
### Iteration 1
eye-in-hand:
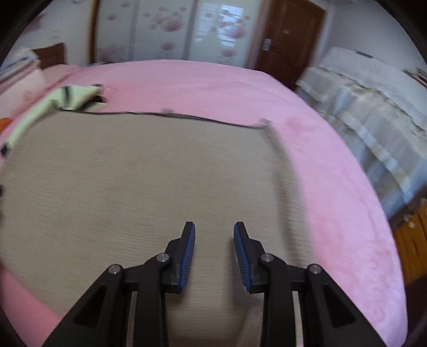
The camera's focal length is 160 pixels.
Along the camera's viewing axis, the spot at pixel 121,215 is 5.7 inches out.

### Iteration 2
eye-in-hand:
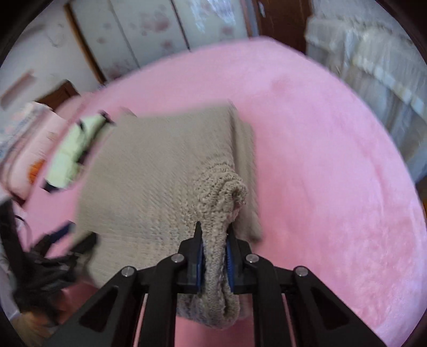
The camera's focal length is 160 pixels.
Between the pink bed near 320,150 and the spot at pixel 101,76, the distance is 108.6 inches.
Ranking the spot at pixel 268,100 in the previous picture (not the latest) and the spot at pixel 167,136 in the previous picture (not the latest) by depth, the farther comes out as the spot at pixel 268,100 in the previous picture (not the latest).
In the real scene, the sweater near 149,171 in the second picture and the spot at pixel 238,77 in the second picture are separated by 16.7 inches, point to point.
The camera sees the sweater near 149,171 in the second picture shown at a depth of 6.5 inches.
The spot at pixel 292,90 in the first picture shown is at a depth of 87.6 inches.
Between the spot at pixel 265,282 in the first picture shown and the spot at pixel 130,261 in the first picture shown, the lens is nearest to the spot at pixel 265,282 in the first picture shown.
